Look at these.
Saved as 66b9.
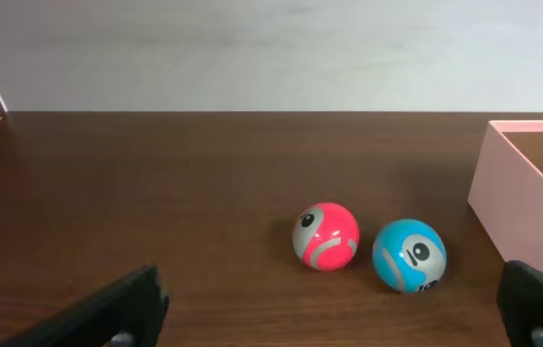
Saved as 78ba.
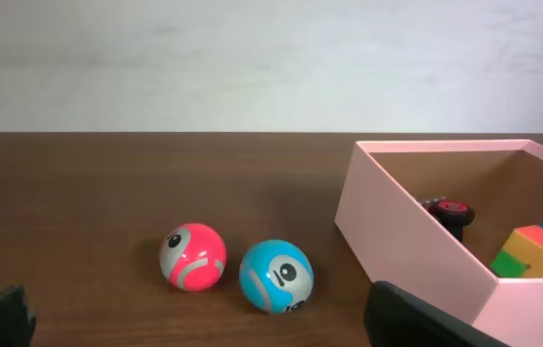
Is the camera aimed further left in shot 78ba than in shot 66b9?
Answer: No.
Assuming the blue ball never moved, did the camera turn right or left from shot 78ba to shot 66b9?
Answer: Left.
